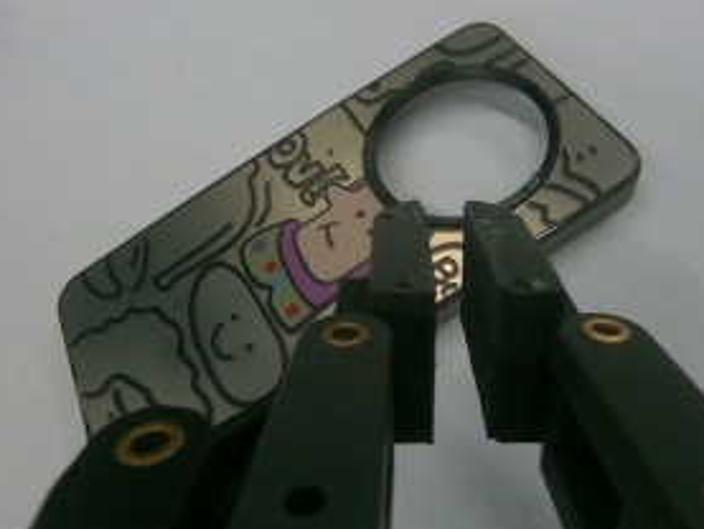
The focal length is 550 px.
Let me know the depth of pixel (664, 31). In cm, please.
16.3cm
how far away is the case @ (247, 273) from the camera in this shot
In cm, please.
16.0cm
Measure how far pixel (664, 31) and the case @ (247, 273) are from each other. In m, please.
0.148m
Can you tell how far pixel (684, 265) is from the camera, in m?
0.131m
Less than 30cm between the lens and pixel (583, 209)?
yes
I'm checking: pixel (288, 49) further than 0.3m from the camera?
no
